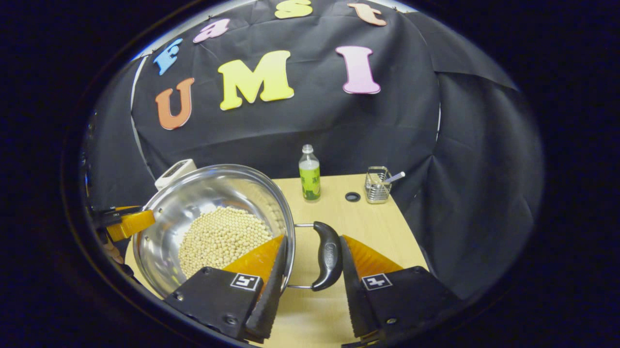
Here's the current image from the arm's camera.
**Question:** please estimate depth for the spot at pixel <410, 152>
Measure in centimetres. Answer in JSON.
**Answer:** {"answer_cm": 71.3}

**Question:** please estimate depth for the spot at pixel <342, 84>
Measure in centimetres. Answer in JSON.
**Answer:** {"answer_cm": 55.7}

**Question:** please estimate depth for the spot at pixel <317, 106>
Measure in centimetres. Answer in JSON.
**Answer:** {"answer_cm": 61.6}

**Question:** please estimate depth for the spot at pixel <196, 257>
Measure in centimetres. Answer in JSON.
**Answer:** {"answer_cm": 15.1}

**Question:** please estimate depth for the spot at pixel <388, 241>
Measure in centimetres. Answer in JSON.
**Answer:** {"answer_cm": 35.6}

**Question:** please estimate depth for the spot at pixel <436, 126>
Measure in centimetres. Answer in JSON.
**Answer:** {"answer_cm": 60.9}

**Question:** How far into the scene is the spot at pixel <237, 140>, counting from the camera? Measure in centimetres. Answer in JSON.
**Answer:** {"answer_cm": 68.1}

